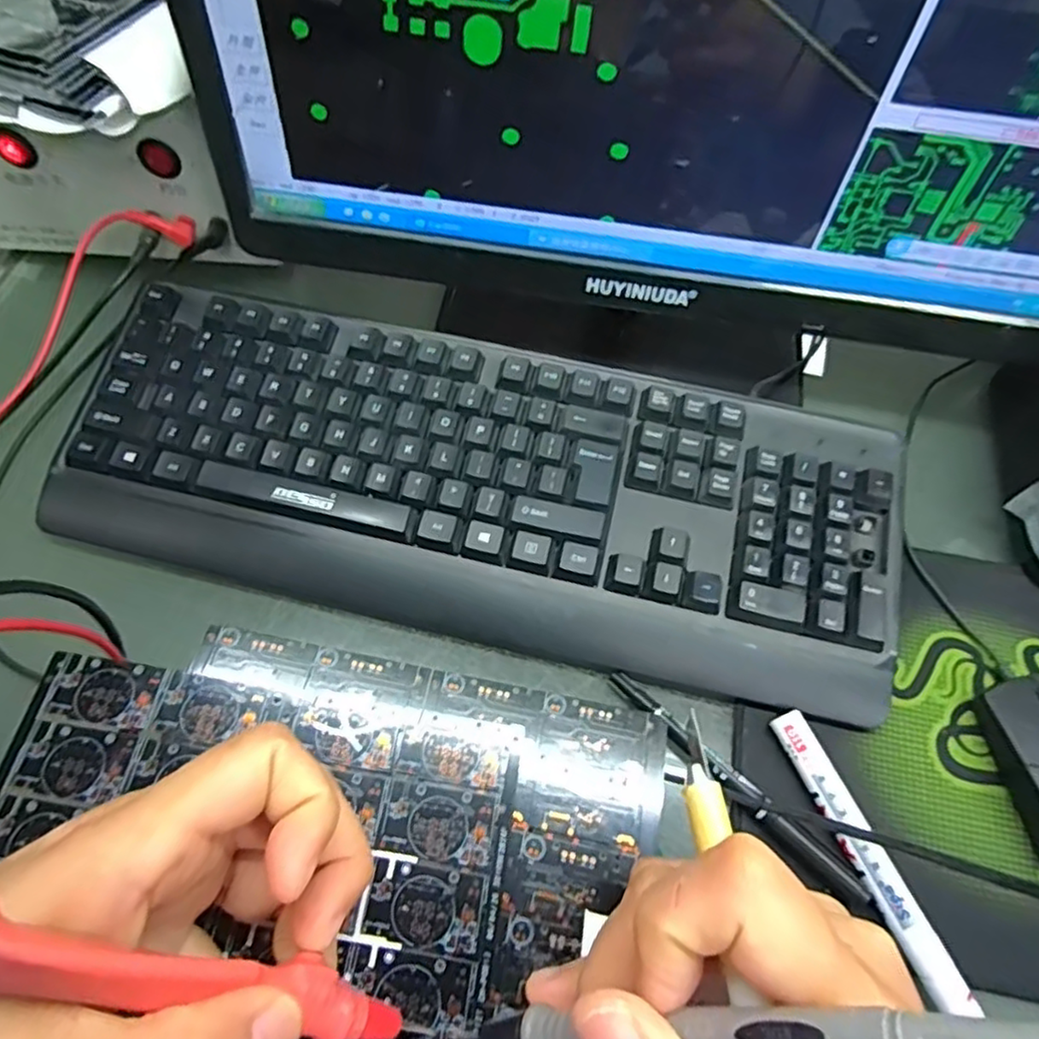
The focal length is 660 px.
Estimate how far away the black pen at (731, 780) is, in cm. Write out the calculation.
Edges: (610, 677), (875, 913)
Actual size across the line of sight ≈ 16.3 cm
Apparent size = √((875 − 610)² + (913 − 677)²) = 355 px
Distance from the camera = focal length × actual size ÷ apparent size = 660 × 16.3 ÷ 355 = 30.3 cm
